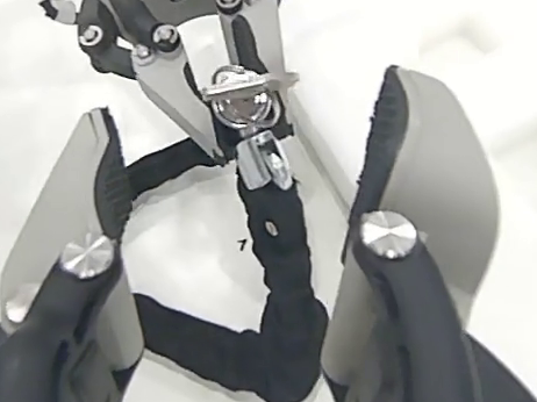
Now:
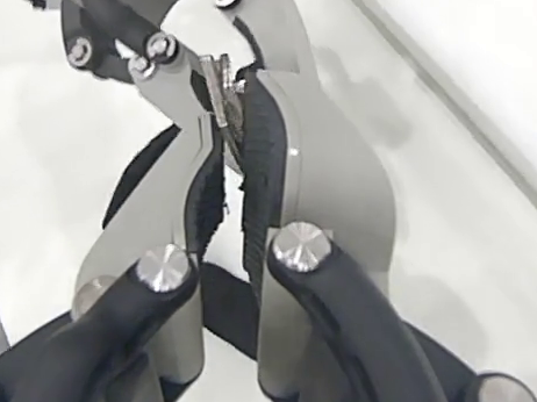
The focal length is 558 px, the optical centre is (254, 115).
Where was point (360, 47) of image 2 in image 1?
hidden
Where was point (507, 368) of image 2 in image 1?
out of view
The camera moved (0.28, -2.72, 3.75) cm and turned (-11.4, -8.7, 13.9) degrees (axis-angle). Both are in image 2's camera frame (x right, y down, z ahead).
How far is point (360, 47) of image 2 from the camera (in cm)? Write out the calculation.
In image 1: hidden, so can't triangulate
Estimated depth ≈ 31.8 cm
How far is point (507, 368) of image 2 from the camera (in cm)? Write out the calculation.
In image 1: out of view, so can't triangulate
Estimated depth ≈ 24.3 cm
